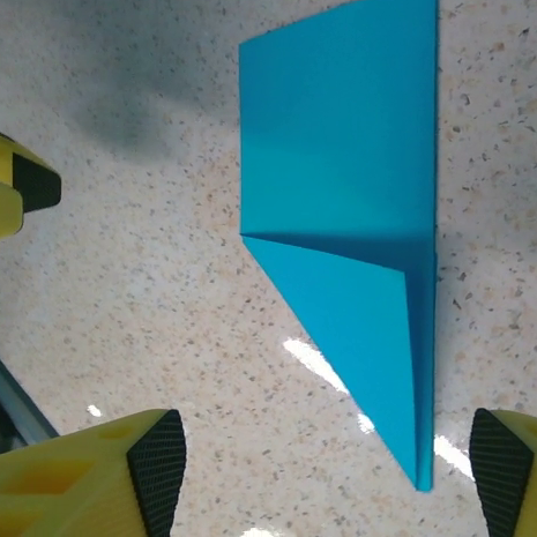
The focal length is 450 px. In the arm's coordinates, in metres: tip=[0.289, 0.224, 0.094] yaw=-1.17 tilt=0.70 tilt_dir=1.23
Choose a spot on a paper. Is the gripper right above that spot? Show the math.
Paper: at (338, 83)
Where the gripper would land: (452, 354)
Error right in the image ~ -0.046 m
Error up in the image ~ 0.109 m
Image right, in the arm's axes = (cos(yaw), sin(yaw)) = (cos(-1.17), sin(-1.17)) = (0.390, -0.921)
Image up, in the arm's axes = (-sin(yaw), cos(yaw)) = (0.921, 0.390)
Move = error right * image right + error up * image up = -0.046 * (0.390, -0.921) + 0.109 * (0.921, 0.390) = (0.082, 0.085) m
Goal = tip + move = (0.289, 0.224) + (0.082, 0.085) = (0.371, 0.309) m
Length of the move = sqrt(0.082**2 + 0.085**2) = 0.118 m
Lined up (within 0.02 m)? 0.118 >= 0.02, so no
